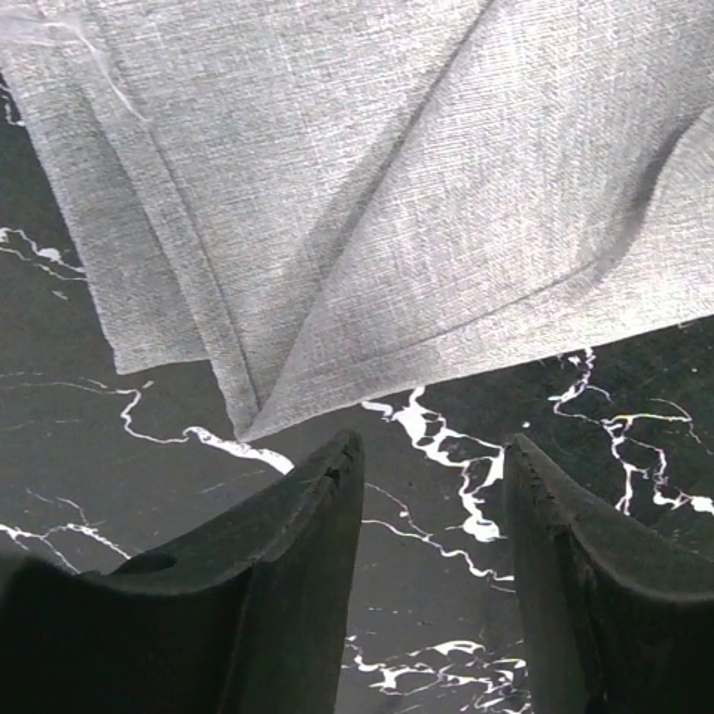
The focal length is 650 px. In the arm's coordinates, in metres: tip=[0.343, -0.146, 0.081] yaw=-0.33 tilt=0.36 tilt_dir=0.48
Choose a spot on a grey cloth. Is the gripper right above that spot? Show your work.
Grey cloth: pixel (402, 194)
Where the gripper would land: (391, 335)
Error right in the image ≈ 0.004 m
Error up in the image ≈ 0.041 m
Image right, in the arm's axes = (cos(yaw), sin(yaw)) = (cos(-0.33), sin(-0.33)) = (0.946, -0.324)
Image up, in the arm's axes = (-sin(yaw), cos(yaw)) = (0.324, 0.946)
Move = error right × image right + error up × image up = 0.004 × (0.946, -0.324) + 0.041 × (0.324, 0.946) = (0.017, 0.037) m
Target = tip + move = (0.343, -0.146) + (0.017, 0.037) = (0.360, -0.109) m
Distance to move = √(0.017² + 0.037²) = 0.041 m
Lined up (within 0.02 m)? 0.041 ≥ 0.02, so no
